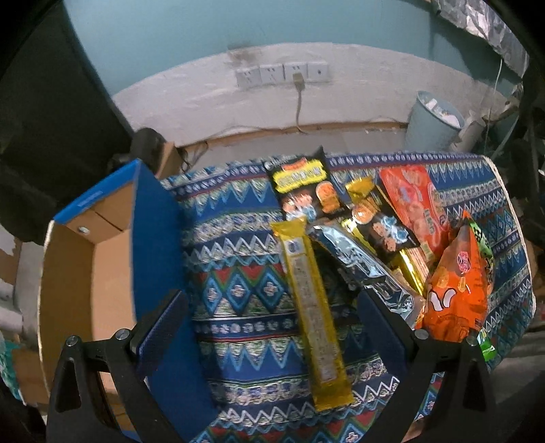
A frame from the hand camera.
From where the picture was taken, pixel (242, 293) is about 222 mm away.
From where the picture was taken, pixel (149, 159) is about 651 mm away.
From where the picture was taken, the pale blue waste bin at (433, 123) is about 520 mm away.
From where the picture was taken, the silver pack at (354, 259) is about 191 mm away.
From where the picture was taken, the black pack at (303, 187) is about 249 mm away.
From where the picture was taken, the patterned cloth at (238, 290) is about 224 mm away.
